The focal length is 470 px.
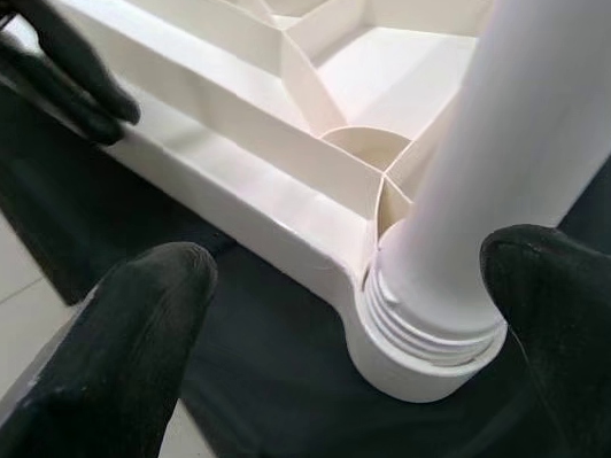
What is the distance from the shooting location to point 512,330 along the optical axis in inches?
3.69

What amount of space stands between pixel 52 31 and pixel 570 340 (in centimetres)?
22.5

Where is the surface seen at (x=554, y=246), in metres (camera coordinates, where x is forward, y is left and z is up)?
(0.083, -0.045, -0.003)

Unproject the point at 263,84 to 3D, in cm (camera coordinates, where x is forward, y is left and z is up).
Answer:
(29.3, 2.7, 9.2)

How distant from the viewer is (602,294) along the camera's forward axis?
0.223ft

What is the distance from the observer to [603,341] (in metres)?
0.07

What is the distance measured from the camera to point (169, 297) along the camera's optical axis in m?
0.07

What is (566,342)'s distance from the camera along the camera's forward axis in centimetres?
7.4

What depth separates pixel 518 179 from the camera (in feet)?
0.38

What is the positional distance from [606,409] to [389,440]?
0.15m

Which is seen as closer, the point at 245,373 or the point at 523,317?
the point at 523,317

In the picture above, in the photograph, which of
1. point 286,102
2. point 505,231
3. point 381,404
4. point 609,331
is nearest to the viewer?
point 609,331

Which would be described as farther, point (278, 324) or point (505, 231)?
point (278, 324)

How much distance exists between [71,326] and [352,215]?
0.583ft

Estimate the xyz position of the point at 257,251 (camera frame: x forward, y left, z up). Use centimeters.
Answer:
(24.3, 2.5, -1.2)

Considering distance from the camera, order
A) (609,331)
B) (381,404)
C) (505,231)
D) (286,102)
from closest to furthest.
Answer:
1. (609,331)
2. (505,231)
3. (381,404)
4. (286,102)

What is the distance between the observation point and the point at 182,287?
8.1cm

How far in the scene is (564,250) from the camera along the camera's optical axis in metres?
0.08

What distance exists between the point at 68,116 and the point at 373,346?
6.77 inches

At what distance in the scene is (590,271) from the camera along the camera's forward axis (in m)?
0.07

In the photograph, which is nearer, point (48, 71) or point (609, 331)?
point (609, 331)

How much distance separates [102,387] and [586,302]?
6.9cm

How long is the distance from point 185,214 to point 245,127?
0.06 meters
